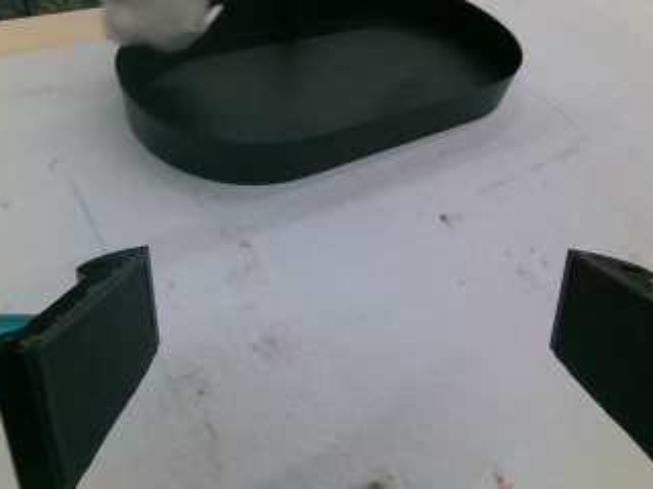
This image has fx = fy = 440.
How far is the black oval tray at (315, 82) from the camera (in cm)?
29.3
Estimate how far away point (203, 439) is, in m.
0.17
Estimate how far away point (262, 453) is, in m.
0.17
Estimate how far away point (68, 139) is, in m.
0.26
